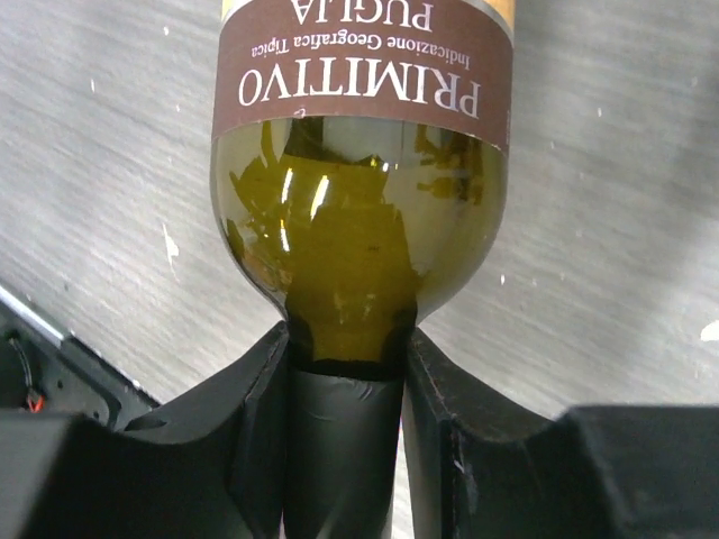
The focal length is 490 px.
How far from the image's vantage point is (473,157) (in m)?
0.11

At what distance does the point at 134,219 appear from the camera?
12.12 inches

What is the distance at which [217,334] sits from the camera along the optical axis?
0.29 meters

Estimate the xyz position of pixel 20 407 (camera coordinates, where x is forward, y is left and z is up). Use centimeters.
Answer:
(34.3, 24.4, -9.9)

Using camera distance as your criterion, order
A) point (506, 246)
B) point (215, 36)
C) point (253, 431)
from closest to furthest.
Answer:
point (253, 431) → point (506, 246) → point (215, 36)

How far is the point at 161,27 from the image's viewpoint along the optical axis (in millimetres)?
286

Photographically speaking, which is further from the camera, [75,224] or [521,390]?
[75,224]

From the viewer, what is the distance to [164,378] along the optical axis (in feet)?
1.01

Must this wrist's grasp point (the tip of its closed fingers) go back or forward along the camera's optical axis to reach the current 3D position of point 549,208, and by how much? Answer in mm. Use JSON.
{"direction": "forward", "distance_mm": 57}

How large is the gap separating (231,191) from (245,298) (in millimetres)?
173

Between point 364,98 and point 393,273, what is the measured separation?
3.7 centimetres

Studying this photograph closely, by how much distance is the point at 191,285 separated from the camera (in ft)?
0.96

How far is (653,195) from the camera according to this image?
191 millimetres

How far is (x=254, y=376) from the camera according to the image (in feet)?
0.32

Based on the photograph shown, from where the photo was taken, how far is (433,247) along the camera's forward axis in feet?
0.35

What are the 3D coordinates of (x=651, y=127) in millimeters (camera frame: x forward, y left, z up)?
(189, -114, 55)

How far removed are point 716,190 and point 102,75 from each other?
0.34m

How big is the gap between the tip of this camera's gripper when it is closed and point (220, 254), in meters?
0.15

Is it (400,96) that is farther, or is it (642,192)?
(642,192)

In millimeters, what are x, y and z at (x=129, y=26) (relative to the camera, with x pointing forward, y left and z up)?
(296, 141, 149)

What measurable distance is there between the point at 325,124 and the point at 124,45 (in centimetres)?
26.8

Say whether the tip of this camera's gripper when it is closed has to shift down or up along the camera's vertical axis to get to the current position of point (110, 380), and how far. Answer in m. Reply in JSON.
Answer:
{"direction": "down", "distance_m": 0.056}

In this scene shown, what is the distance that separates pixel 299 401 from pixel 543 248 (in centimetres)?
13.9

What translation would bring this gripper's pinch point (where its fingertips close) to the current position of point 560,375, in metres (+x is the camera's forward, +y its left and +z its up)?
(0.061, -0.091, -0.026)

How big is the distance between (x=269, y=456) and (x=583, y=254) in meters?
0.16

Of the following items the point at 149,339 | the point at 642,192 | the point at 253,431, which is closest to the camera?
the point at 253,431
